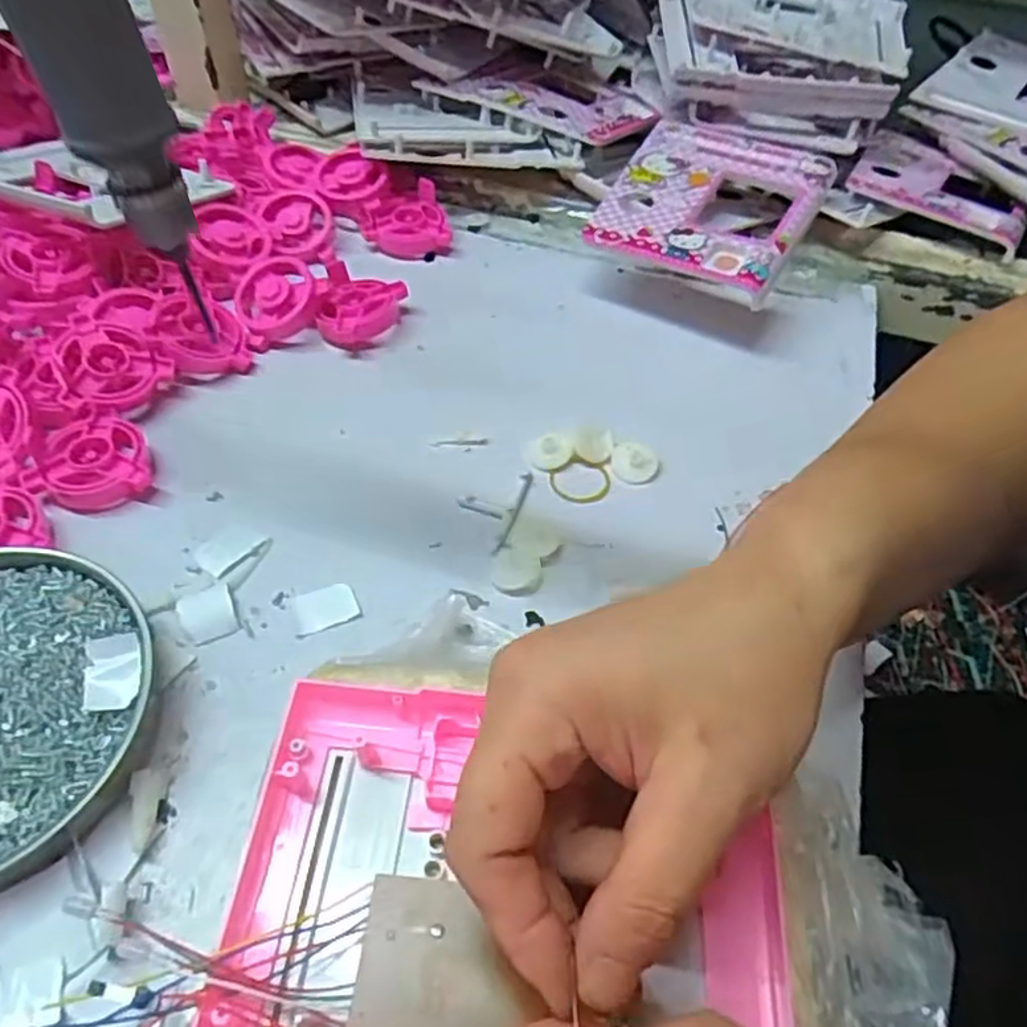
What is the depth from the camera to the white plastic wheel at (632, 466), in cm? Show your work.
Edge pixels: (609, 463), (660, 463)
Physical size across the line of sight ≈ 2.6 cm
Size in pixels = 660 - 609 = 51 px
Focal length ≈ 800 px
Distance from the camera = focal length * physical size / size in pixels = 800 * 2.6 / 51 = 40.8 cm
